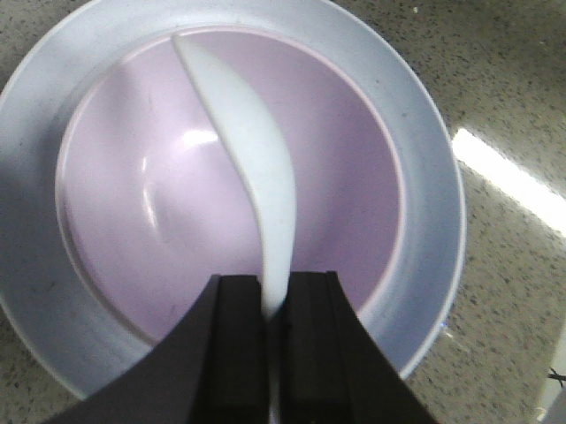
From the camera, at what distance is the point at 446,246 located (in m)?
0.217

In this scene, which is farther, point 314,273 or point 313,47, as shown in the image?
point 313,47

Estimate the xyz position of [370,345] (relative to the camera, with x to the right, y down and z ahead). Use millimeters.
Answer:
(19, 30, 86)

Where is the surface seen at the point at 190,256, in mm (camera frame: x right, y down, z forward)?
(-39, 30, 211)

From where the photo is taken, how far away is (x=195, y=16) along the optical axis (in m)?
0.249

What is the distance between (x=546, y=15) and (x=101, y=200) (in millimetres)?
341

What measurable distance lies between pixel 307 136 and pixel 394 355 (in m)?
0.110

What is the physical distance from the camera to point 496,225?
0.894ft

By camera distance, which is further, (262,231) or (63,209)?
(63,209)

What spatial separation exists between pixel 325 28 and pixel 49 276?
0.194 m

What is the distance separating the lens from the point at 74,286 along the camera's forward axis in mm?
195

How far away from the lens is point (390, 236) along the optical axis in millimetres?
182

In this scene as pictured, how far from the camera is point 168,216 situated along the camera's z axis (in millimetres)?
215

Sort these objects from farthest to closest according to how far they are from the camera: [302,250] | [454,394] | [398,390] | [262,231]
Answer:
[454,394]
[302,250]
[262,231]
[398,390]

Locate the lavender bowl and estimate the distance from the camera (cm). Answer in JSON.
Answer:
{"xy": [160, 230], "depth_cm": 21.1}

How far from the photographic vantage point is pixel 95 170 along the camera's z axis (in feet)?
0.626

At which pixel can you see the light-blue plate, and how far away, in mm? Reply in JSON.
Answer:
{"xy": [433, 203], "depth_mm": 229}

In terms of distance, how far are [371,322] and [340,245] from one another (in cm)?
4.4

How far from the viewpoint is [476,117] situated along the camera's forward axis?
11.53 inches

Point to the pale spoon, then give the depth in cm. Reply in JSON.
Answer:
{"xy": [257, 169], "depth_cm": 10.8}
